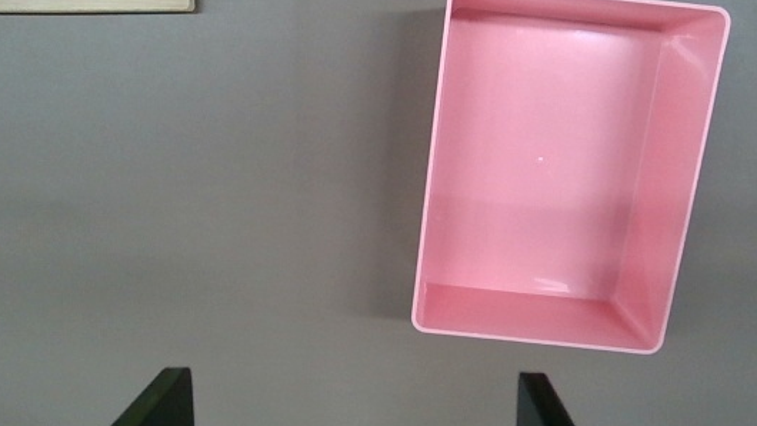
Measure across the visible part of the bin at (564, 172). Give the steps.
True span ≈ 25.5 cm
Edges: (430, 153), (695, 184)
Span in pixels = √((695 - 430)² + (184 - 153)²) = 267 px
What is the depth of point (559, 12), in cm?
53.1
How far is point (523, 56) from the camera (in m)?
0.57
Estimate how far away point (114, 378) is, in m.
0.66
